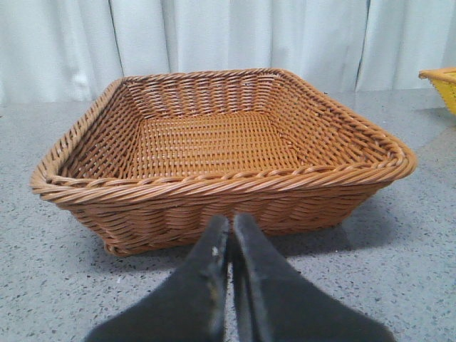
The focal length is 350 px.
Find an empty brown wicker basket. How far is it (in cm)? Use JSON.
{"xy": [214, 182], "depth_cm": 19.9}
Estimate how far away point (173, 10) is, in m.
0.598
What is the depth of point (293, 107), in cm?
41.4
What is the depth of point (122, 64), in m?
0.622
